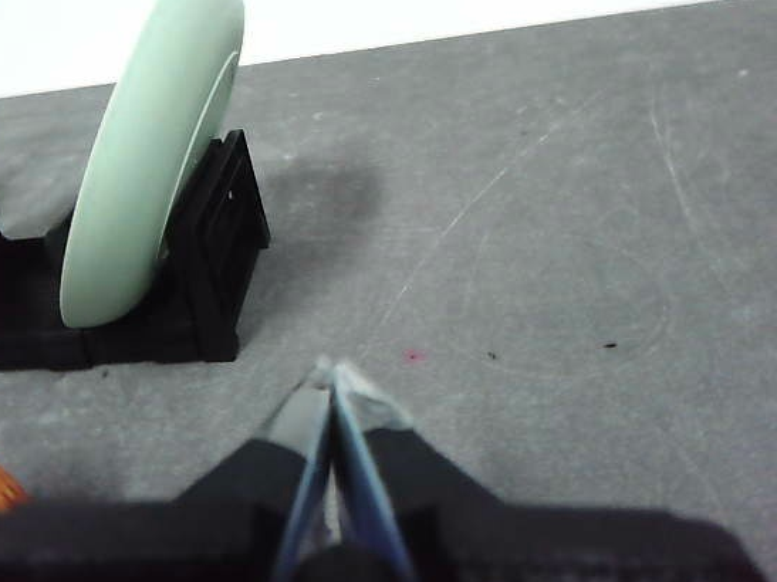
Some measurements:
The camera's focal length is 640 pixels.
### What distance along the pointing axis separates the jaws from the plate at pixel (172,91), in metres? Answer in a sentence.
Along the tool axis, the plate at pixel (172,91) sits beyond the tool tip by 0.133 m.

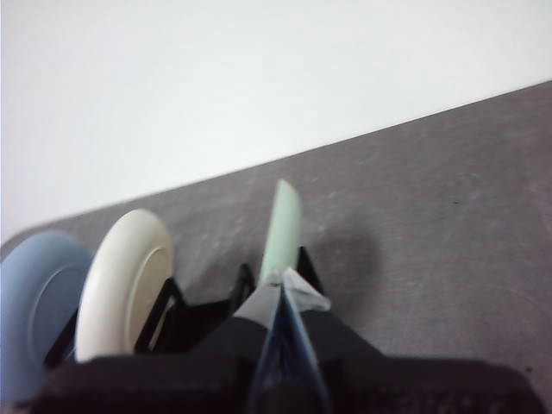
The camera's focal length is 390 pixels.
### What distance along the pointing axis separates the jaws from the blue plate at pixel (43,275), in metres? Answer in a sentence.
Along the tool axis, the blue plate at pixel (43,275) sits beyond the tool tip by 0.255 m.

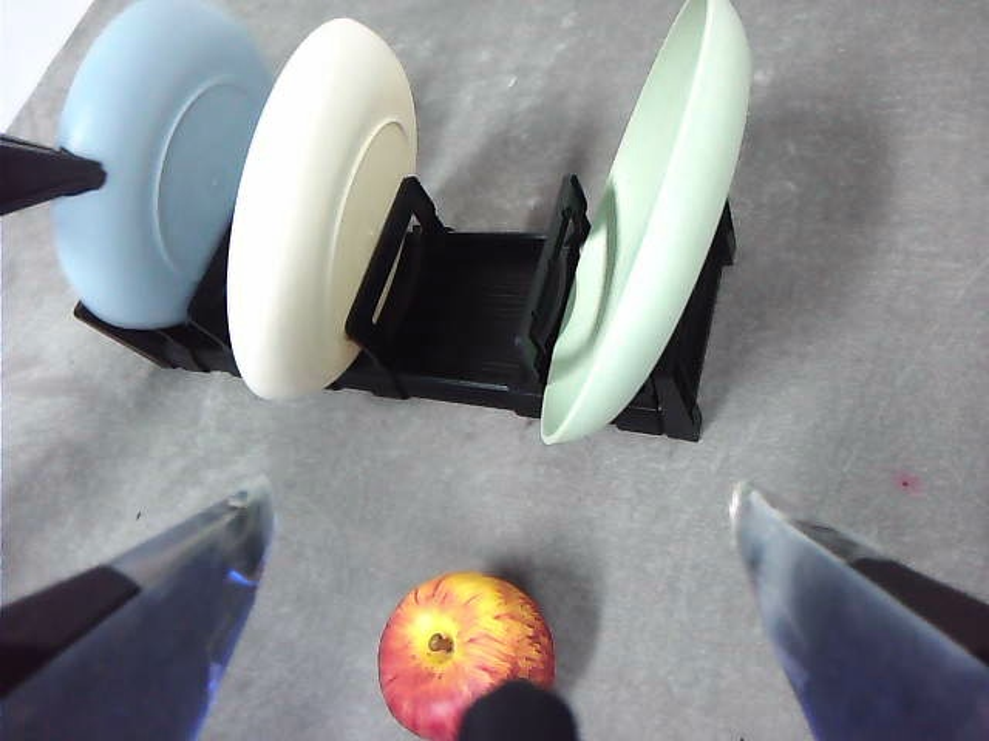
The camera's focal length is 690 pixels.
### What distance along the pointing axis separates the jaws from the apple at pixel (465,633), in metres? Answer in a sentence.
Along the tool axis, the apple at pixel (465,633) sits beyond the tool tip by 0.110 m.

